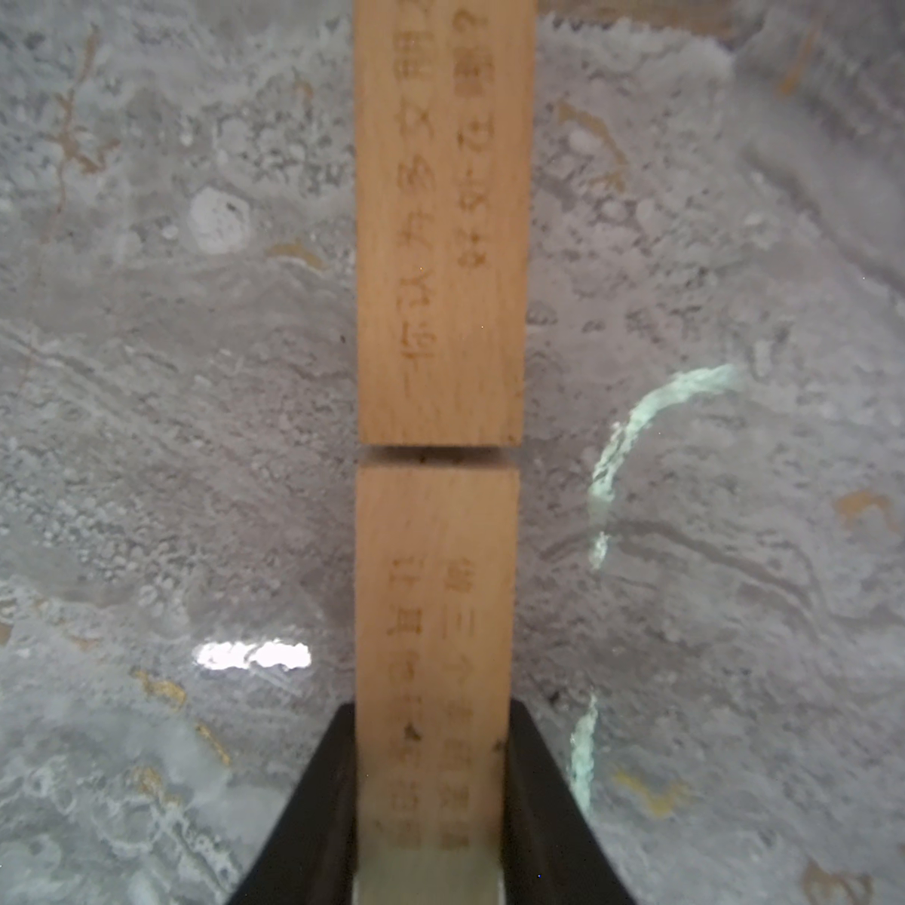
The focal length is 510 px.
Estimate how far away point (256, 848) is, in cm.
10.4
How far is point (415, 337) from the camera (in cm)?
7.3
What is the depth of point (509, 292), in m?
0.071
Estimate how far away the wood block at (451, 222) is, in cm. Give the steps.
Actual span ≈ 2.4 cm
Edge pixels: (357, 222), (529, 222)
Span in pixels = 529 - 357 = 172 px
Distance from the camera = focal length × actual span / span in pixels = 510 × 2.4 / 172 = 7.1 cm
